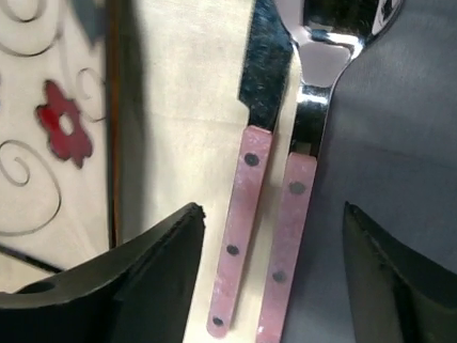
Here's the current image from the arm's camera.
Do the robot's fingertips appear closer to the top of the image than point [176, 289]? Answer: yes
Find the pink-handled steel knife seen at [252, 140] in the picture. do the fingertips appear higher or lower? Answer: lower
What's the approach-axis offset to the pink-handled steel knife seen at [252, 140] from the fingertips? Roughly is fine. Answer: 3 cm
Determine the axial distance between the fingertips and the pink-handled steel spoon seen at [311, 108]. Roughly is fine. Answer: 3 cm
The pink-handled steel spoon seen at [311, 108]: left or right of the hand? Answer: right
